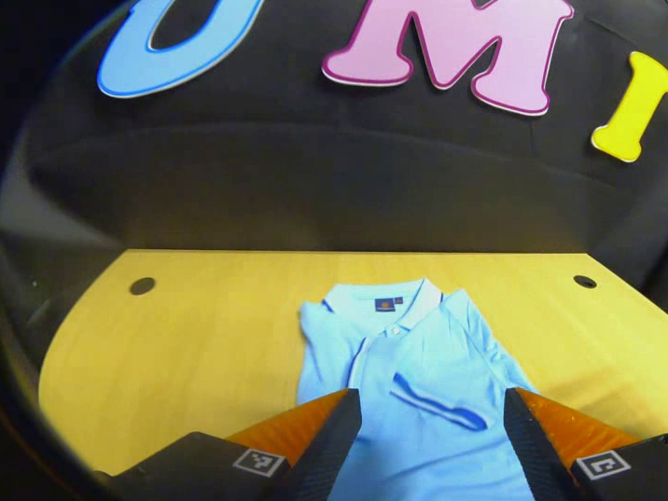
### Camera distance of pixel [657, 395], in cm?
The camera is 15.0 centimeters from pixel [657, 395].

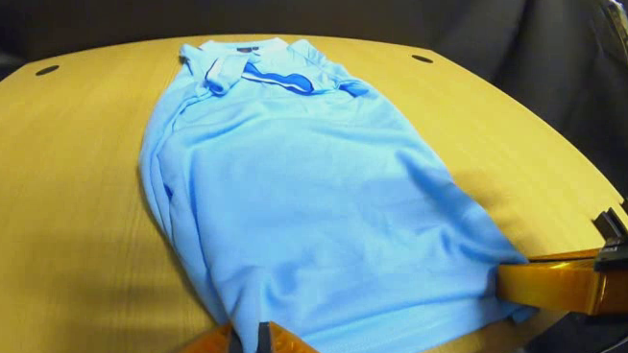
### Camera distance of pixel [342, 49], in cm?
The camera is 58.6 centimeters from pixel [342, 49].

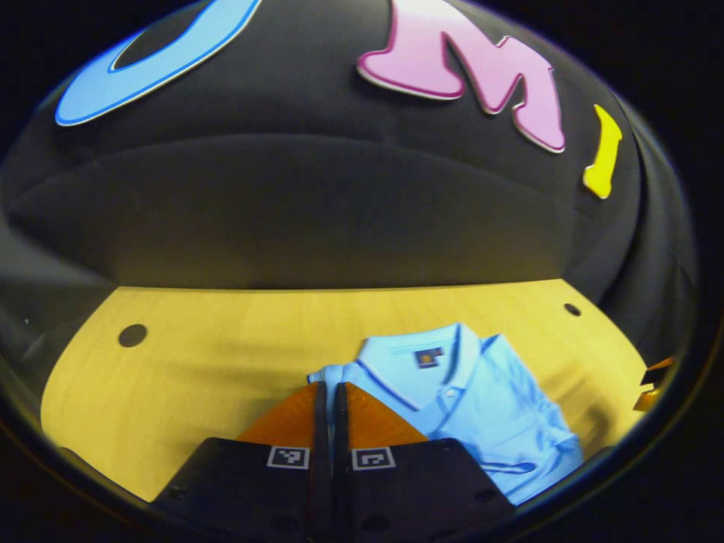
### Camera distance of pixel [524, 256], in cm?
The camera is 36.3 centimeters from pixel [524, 256].

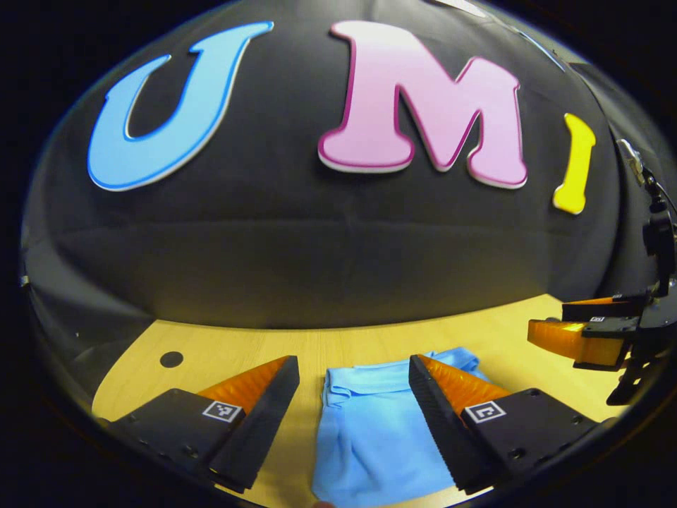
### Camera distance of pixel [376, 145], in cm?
The camera is 23.1 centimeters from pixel [376, 145].

